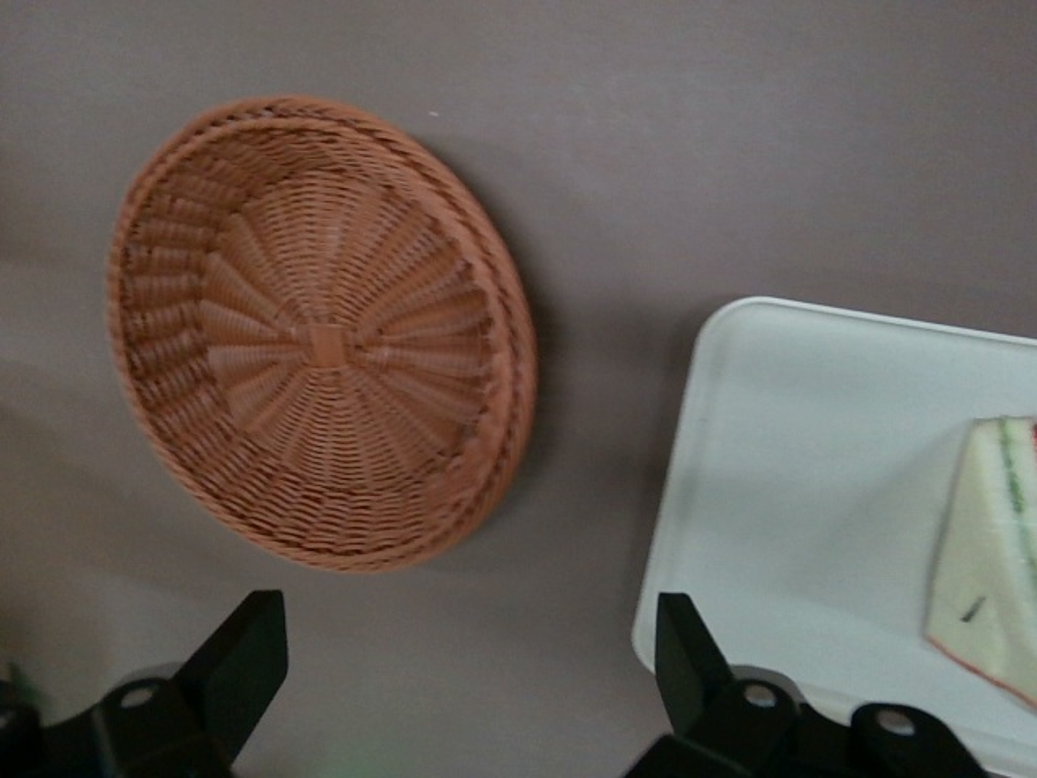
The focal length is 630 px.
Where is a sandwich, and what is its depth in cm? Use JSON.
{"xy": [992, 553], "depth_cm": 32.8}
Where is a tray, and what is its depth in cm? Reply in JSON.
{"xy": [778, 470], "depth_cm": 38.0}
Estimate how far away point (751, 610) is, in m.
0.410
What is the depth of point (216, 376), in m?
0.454
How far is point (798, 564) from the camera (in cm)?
39.3
